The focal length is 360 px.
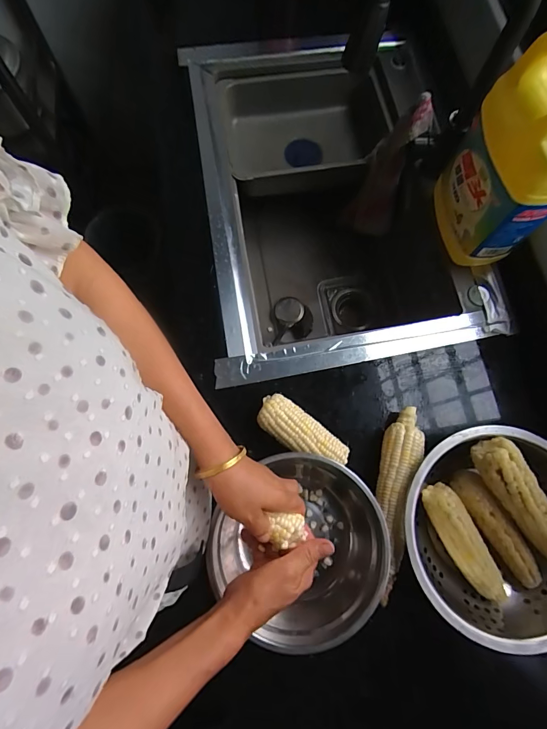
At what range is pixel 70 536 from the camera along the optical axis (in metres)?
0.160

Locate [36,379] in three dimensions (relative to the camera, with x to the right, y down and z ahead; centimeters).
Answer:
(-10.5, 0.7, 15.9)

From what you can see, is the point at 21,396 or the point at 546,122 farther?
the point at 546,122

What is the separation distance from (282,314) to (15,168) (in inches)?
24.31

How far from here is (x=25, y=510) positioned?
146 mm

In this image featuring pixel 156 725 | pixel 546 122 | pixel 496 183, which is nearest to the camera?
pixel 156 725

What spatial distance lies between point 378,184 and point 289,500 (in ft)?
2.190

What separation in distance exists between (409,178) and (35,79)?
1.373m

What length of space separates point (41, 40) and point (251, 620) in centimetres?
171.0

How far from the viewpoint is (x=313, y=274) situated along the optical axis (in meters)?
0.864

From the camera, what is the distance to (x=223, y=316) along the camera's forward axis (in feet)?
1.952

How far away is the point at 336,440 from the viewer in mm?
517

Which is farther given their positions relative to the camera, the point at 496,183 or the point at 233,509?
the point at 496,183

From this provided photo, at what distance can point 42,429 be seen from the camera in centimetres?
15.9

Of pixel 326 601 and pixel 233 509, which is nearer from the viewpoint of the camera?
pixel 233 509

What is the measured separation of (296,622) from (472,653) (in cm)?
61.0

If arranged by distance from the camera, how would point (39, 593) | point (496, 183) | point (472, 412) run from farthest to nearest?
point (472, 412) > point (496, 183) > point (39, 593)

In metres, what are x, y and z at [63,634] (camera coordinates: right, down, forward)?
(-0.087, 0.111, 0.148)

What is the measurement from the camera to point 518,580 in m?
0.503

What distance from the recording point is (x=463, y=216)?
1.878 feet

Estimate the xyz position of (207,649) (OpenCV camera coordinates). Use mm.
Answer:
(-59, 257, 323)

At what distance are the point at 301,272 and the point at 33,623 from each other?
2.644 feet

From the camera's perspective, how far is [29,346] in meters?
0.160
